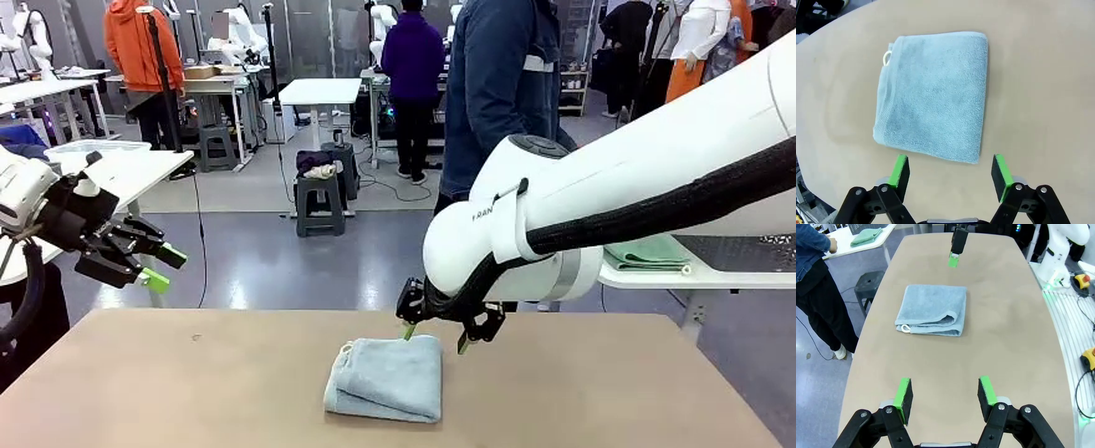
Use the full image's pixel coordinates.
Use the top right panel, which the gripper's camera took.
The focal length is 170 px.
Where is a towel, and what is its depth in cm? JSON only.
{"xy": [934, 95], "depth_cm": 26.8}
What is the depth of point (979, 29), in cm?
23.3
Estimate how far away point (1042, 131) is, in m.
0.23
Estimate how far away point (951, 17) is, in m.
0.24
